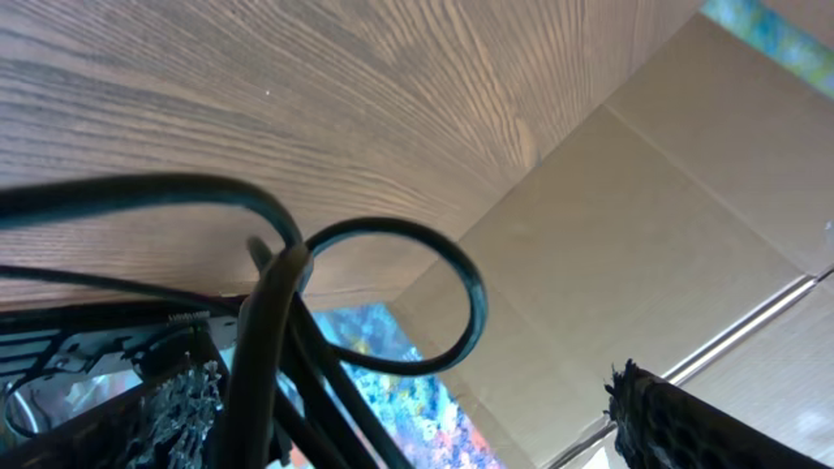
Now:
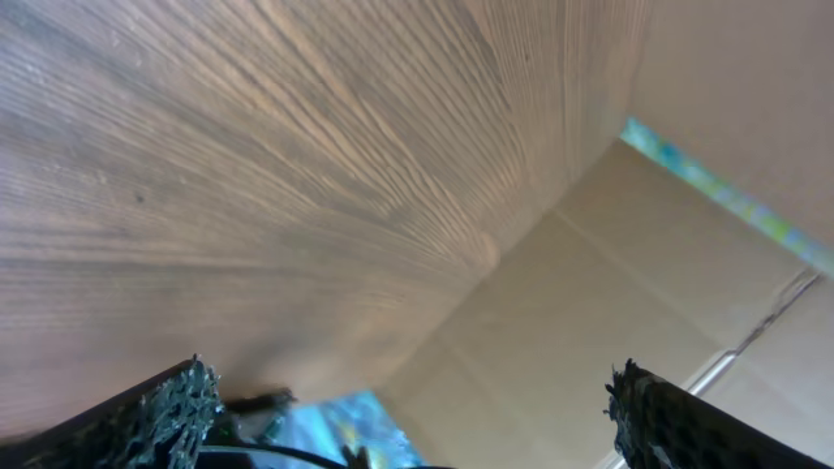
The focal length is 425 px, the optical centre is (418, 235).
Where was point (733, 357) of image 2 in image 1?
[812, 283]
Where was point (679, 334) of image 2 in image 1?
[747, 255]
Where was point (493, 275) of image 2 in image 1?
[526, 182]
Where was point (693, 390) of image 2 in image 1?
[756, 319]
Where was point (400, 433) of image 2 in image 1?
[413, 349]
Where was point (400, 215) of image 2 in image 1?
[411, 62]
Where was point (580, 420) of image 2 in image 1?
[615, 346]
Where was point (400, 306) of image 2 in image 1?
[414, 204]
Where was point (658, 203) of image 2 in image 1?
[741, 96]
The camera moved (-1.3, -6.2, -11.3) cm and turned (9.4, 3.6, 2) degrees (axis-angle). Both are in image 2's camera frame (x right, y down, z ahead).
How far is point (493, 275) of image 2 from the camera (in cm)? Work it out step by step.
Match in image 1: (526, 182)
Lens distortion: small
Corrected for the turn = (526, 182) rotated by (-9.4, -3.6, -2) degrees = (497, 249)
Parallax in y = 249 - 275 = -26 px
Pixels from centre = 249 - 235 = 14 px
Depth = (focal length * move down - pixels from centre * move ahead) / parallax = (425 * (-6.2) - 14 * (-11.3)) / (-26) = (-2635 - (-158.2)) / (-26) = -2476.8 / (-26) = 95.3 cm
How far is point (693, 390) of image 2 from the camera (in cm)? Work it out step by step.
Match in image 1: (756, 319)
Lens distortion: small
Corrected for the turn = (756, 319) rotated by (-9.4, -3.6, -2) degrees = (732, 377)
Parallax in x = 732 - 693 = 39 px
Pixels from centre = 732 - 418 = 314 px
Depth = (focal length * move right - pixels from centre * move ahead) / parallax = (425 * (-1.3) - 314 * (-11.3)) / 39 = (-552.5 - (-3548.2)) / 39 = 2995.7 / 39 = 76.8 cm
